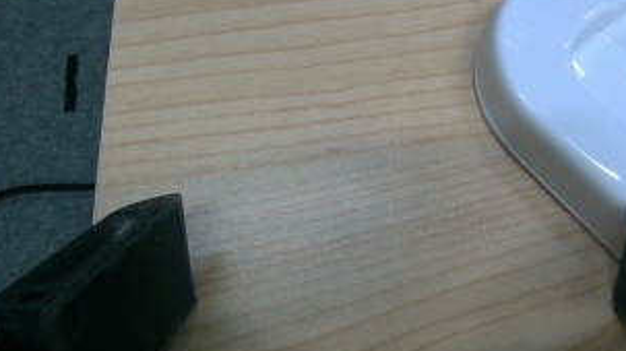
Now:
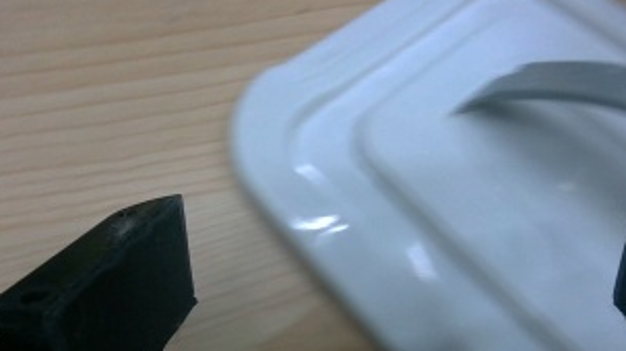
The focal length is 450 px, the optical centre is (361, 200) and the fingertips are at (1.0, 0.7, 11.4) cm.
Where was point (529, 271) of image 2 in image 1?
out of view
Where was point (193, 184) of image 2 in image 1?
[433, 127]
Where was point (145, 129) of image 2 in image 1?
[360, 55]
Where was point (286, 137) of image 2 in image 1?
[566, 70]
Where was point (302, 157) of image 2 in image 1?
[593, 96]
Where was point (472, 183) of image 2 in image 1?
out of view
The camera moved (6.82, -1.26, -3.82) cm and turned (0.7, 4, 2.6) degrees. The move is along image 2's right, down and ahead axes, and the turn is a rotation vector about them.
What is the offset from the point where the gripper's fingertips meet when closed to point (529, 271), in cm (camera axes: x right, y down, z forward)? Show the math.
Match in image 1: out of view, so can't triangulate
Depth by eye ≈ 14.2 cm
Right of the camera = (x − centre x) × depth ÷ focal length = (529 − 361) × 14.2 ÷ 450 = 5.3 cm
Down from the camera = (y − centre y) × depth ÷ focal length = (271 − 200) × 14.2 ÷ 450 = 2.2 cm
Offset = (right, down, depth) − fingertips = (5.3, 2.2, 14.2) − (1.0, 0.7, 11.4) = (4.3, 1.5, 2.8) cm
Is that point where the fingertips would close? no
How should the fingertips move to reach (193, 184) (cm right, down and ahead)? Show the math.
Match in image 1: (433, 127)
Lens distortion: small
With the camera's turn undone = (433, 127) rotated by (-0.7, -4, -2.6) degrees = (398, 131)
Parallax in x = 398 − 193 = 205 px
Pixels from centre = 398 − 361 = 37 px
Depth = (focal length × move right − pixels from centre × move ahead) ÷ parallax = (450 × 6.82 − 37 × (-3.82)) ÷ 205 = (3069 − (-141.34)) ÷ 205 = 3210.34 ÷ 205 = 15.7 cm
Right of the camera = (x − centre x) × depth ÷ focal length = (193 − 361) × 15.7 ÷ 450 = -5.9 cm
Down from the camera = (y − centre y) × depth ÷ focal length = (184 − 200) × 15.7 ÷ 450 = -0.6 cm
Offset = (right, down, depth) − fingertips = (-5.9, -0.6, 15.7) − (1.0, 0.7, 11.4) = (-6.9, -1.3, 4.3) cm
Is that point where the fingertips would close? no
